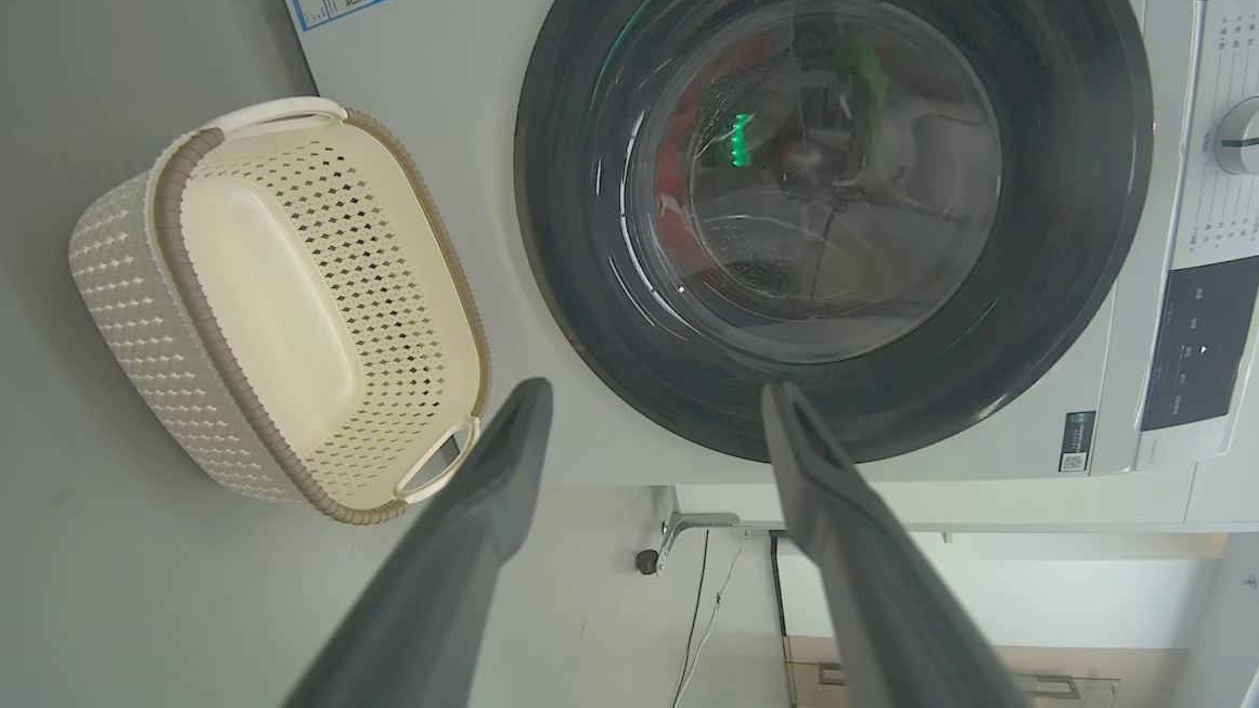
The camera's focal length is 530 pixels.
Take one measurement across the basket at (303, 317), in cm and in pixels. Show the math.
Real size ≈ 23.0 cm
Opposite edges: (153, 409), (443, 233)
Size in the image = √((443 - 153)² + (409 - 233)²) = 339 px
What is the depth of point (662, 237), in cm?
47.5
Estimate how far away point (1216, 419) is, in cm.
42.8
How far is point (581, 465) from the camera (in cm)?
58.0
